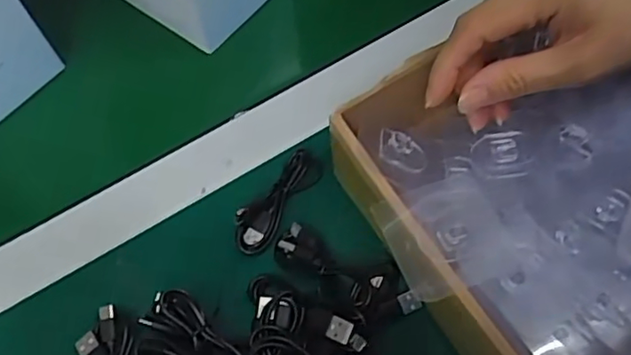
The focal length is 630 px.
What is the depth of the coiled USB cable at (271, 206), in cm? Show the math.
Endpoints: (319, 161), (236, 243)
Real size ≈ 7.3 cm
Size in the image = √((319 − 236)² + (243 − 161)²) = 117 px
Depth = focal length × real size ÷ size in the image = 630 × 7.3 ÷ 117 = 39.3 cm
